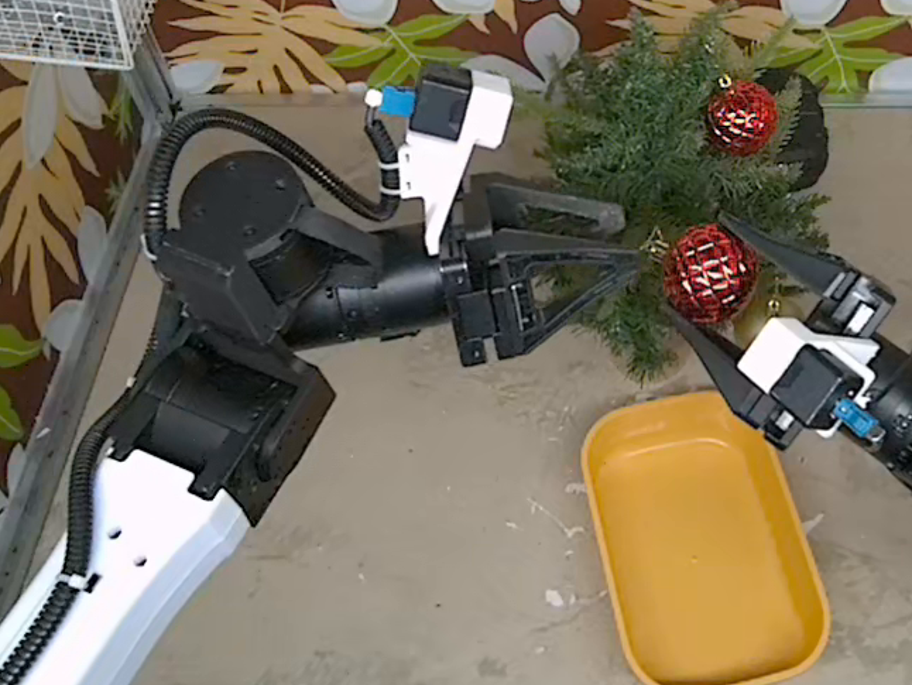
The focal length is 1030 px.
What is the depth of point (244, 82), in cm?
126.3
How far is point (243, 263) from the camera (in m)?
0.458
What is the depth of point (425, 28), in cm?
119.9
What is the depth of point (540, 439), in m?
0.956
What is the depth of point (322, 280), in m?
0.511
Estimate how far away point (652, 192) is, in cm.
79.5
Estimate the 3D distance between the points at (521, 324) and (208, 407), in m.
0.157
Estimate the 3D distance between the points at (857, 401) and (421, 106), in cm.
25.0
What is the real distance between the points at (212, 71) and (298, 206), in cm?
85.8
